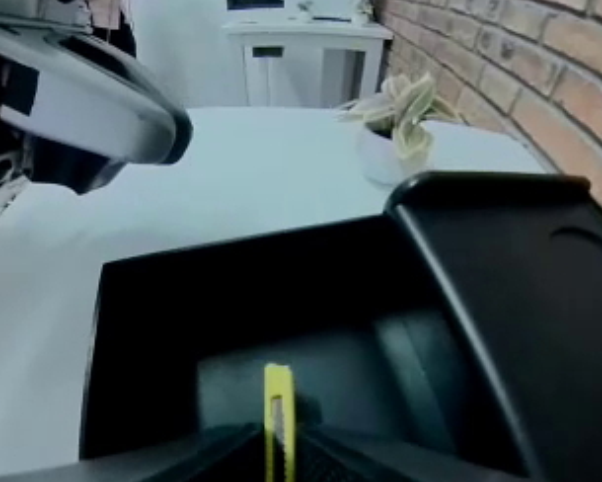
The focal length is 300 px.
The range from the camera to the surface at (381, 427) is 120 mm.
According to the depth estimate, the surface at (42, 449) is 97 mm from the camera.
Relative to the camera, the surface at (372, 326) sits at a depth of 157 mm.
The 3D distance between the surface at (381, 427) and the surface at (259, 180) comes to 208 mm.
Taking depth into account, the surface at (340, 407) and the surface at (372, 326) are 48 mm apart.
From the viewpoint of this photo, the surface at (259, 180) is 256 mm away.
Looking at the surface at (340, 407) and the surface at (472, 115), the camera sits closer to the surface at (340, 407).
